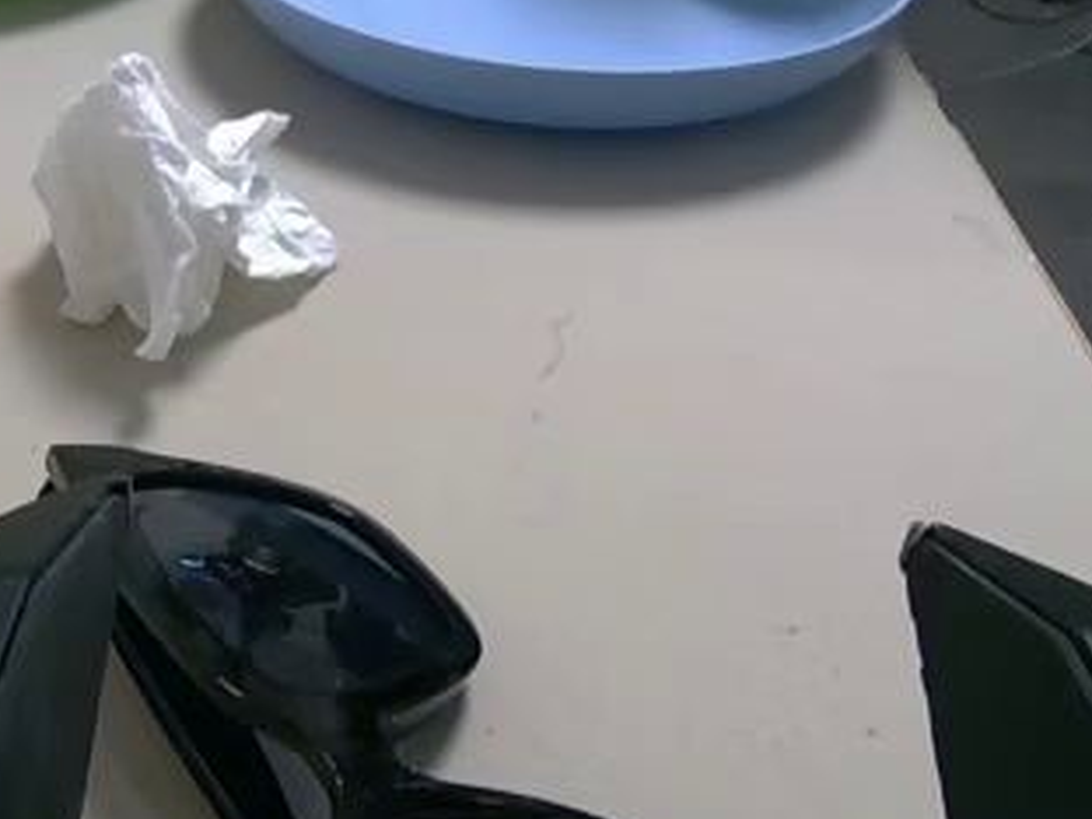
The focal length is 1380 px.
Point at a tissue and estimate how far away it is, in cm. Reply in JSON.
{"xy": [162, 201], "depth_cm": 25.1}
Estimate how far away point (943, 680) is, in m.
0.117
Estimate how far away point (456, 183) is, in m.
0.329
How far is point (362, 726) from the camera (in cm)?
18.0
